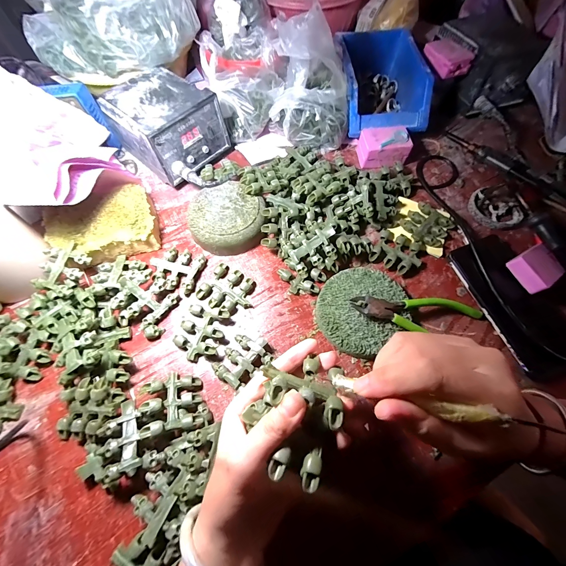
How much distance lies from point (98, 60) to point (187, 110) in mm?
167

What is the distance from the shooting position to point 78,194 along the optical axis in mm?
305

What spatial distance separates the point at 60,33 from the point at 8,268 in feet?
1.12

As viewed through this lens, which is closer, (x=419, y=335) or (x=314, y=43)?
(x=419, y=335)

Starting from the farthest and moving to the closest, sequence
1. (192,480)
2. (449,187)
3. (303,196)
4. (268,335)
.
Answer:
(449,187), (303,196), (268,335), (192,480)

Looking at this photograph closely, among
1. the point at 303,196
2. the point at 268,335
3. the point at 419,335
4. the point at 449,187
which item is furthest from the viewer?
the point at 449,187

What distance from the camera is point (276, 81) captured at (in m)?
0.42

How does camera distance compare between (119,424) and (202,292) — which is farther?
(202,292)

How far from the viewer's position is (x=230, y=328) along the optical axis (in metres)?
0.33

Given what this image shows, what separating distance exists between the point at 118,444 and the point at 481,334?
0.40m

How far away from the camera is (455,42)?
421 mm

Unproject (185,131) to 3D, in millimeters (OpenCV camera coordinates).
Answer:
(-131, -204, 365)

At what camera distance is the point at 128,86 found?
38.7 cm

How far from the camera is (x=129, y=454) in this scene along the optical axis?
247 mm

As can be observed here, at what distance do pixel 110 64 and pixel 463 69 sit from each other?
522 mm

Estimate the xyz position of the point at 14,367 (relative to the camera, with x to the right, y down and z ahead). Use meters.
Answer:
(-0.293, 0.092, 0.297)

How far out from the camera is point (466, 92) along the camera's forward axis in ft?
1.44

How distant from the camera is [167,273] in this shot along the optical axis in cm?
34.9

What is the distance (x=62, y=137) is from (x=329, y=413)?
458 millimetres

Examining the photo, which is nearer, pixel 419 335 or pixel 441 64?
pixel 419 335

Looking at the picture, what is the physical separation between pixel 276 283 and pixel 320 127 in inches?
9.87

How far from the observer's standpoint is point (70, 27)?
36.0 centimetres

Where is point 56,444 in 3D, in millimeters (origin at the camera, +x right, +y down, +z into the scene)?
(-229, 163, 275)
